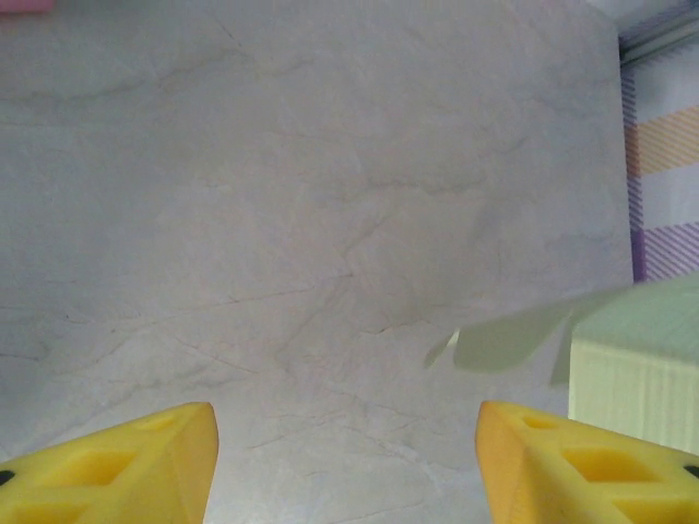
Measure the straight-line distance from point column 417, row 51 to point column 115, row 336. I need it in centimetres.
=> Just about 36.0 centimetres.
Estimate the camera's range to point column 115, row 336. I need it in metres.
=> Roughly 0.251 metres.
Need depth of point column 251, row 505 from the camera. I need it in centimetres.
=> 28.4 centimetres from the camera.
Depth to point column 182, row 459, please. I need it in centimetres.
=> 7.6 centimetres or so.
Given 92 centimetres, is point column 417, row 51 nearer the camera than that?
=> yes
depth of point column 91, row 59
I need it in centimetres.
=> Roughly 25.8 centimetres from the viewpoint.
